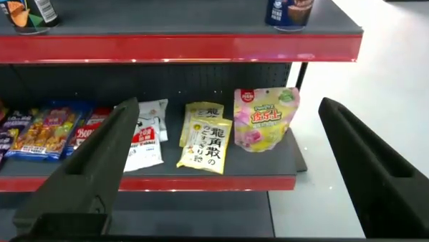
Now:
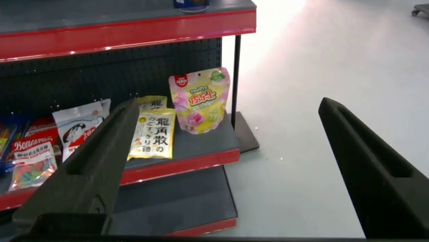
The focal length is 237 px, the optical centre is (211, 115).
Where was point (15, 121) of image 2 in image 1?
[81, 108]
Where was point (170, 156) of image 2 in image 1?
[221, 171]
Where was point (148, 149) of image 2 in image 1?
[200, 159]
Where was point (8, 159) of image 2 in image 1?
[71, 143]
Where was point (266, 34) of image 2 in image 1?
hidden
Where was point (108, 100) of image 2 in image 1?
[165, 101]
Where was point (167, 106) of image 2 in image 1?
[224, 116]
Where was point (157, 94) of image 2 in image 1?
[214, 101]
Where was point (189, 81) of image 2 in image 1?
[255, 97]
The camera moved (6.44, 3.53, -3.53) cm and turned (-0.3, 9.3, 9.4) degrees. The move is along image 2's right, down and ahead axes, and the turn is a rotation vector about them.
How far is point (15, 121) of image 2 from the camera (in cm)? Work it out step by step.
Match in image 1: (81, 108)
Lens distortion: small
Without the rotation = (81, 108) rotated by (0.3, -9.3, -9.4) degrees = (26, 133)
Shift in y = 133 − 121 = 12 px
Pixels from centre = 133 − 115 = 18 px
Depth = (focal length × move down − pixels from centre × move ahead) / shift = (237 × 3.53 − 18 × (-3.53)) / 12 = (836.61 − (-63.54)) / 12 = 900.15 / 12 = 75.0 cm
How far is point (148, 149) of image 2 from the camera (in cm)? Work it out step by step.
Match in image 1: (200, 159)
Lens distortion: small
Without the rotation = (200, 159) rotated by (0.3, -9.3, -9.4) degrees = (168, 163)
Shift in x = 168 − 148 = 20 px
Pixels from centre = 168 − 211 = -43 px
Depth = (focal length × move right − pixels from centre × move ahead) / shift = (237 × 6.44 − (-43) × (-3.53)) / 20 = (1526.28 − 151.79) / 20 = 1374.49 / 20 = 68.7 cm
